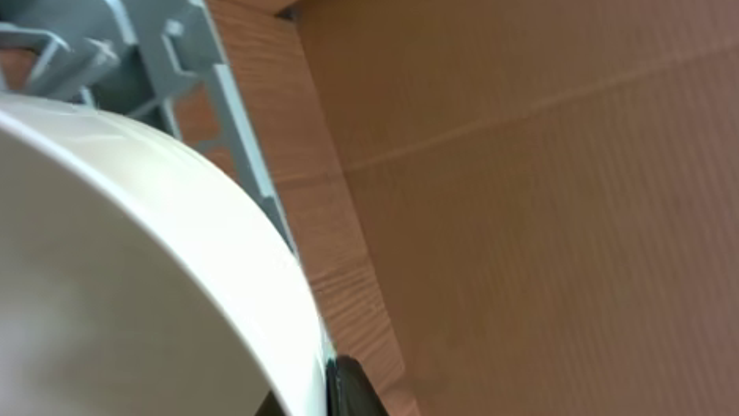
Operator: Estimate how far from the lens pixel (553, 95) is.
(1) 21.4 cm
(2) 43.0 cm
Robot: 2
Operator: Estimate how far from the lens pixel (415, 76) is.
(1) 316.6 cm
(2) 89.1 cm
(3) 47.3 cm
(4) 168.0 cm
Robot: 3
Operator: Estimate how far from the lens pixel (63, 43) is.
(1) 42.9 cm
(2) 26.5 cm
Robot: 2
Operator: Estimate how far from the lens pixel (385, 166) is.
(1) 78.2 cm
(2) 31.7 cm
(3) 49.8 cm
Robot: 3
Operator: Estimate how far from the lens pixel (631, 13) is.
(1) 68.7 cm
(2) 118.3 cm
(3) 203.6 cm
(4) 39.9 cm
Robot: 4
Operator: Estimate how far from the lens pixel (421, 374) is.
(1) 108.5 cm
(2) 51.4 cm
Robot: 2
